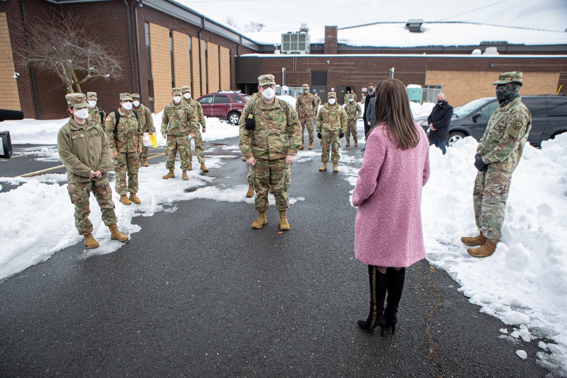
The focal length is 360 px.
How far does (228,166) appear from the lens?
32.7 ft

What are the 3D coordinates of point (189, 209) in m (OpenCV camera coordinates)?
(-1.63, 0.36, 6.17)

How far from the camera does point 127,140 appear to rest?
6.49m

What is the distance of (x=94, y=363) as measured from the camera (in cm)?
260

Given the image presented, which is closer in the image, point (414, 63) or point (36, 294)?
point (36, 294)

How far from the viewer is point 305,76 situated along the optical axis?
4047 centimetres

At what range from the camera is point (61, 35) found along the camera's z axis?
747 inches

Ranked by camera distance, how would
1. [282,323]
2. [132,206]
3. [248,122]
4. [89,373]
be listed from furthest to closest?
[132,206], [248,122], [282,323], [89,373]

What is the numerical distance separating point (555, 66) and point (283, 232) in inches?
1825

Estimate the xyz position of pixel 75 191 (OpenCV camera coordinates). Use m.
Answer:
(-2.57, 0.03, 4.40)

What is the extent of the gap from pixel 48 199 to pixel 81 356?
3991mm

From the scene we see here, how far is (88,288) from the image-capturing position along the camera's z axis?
11.9ft

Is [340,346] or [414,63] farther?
[414,63]

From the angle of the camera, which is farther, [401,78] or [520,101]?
[401,78]

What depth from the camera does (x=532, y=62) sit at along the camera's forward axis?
38406mm

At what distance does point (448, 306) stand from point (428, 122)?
7.90 m

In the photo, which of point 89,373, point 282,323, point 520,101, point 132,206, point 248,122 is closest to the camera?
point 89,373

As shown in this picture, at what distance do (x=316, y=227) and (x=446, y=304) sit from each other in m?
2.34

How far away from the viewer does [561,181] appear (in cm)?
569

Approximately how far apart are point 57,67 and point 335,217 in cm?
1869

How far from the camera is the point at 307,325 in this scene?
303 centimetres

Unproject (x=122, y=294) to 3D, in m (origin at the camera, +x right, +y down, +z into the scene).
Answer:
(-1.59, 1.05, 3.50)

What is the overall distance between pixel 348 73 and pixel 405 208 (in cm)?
4012
